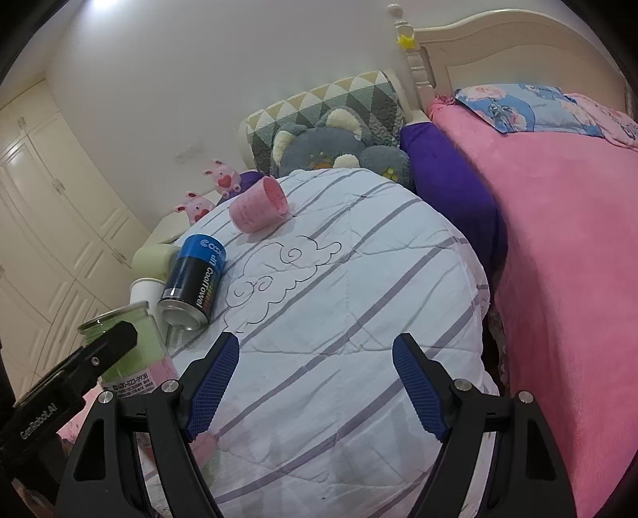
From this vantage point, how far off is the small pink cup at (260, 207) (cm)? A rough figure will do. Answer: roughly 31 centimetres
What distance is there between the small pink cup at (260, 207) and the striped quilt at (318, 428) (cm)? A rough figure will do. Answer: roughly 26 centimetres
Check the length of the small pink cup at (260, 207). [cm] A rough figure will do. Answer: roughly 8 centimetres
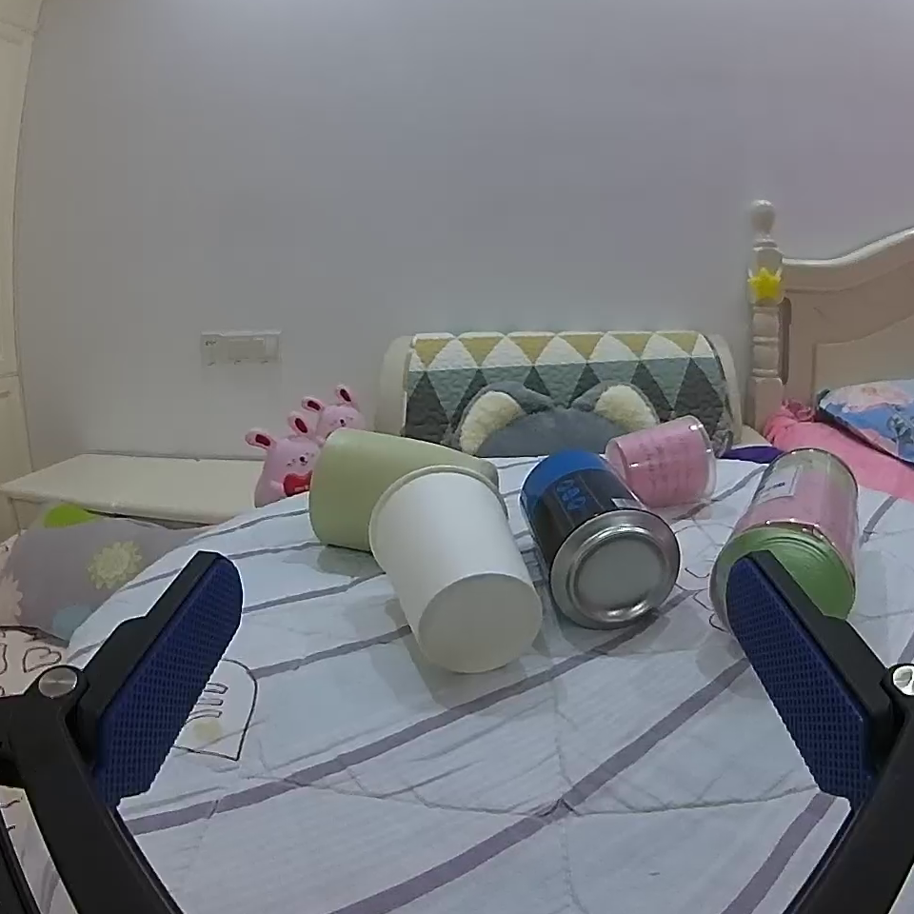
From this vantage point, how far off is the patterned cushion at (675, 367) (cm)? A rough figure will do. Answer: roughly 116 centimetres
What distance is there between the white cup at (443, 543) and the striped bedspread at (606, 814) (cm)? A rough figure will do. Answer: roughly 13 centimetres
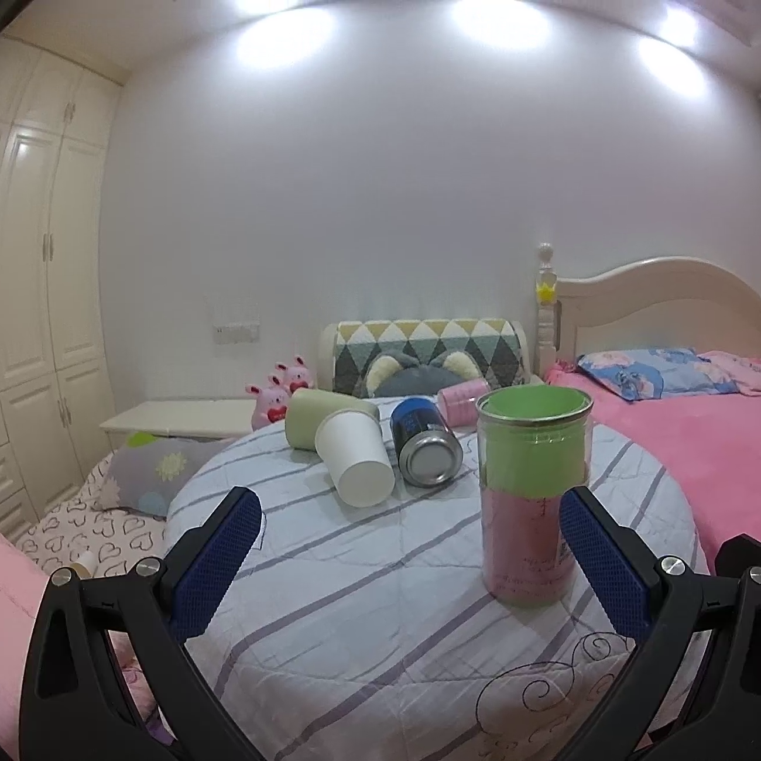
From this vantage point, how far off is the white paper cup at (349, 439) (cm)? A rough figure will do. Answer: roughly 33 centimetres
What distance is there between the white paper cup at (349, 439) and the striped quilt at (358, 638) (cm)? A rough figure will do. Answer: roughly 19 centimetres
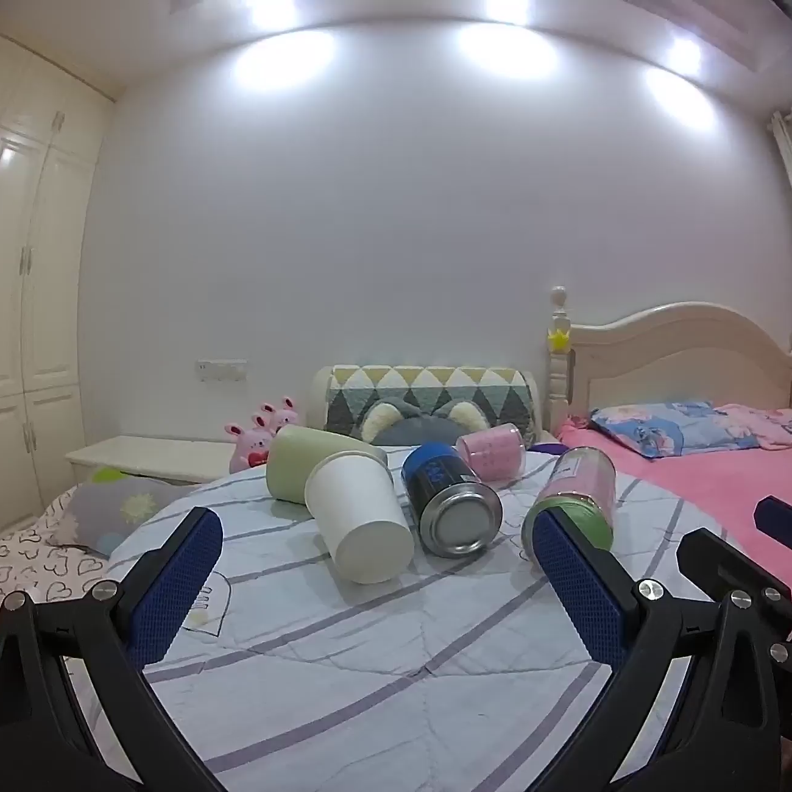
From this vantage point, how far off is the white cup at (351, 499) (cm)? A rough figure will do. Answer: roughly 24 centimetres
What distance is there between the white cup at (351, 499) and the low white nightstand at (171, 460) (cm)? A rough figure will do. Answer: roughly 126 centimetres
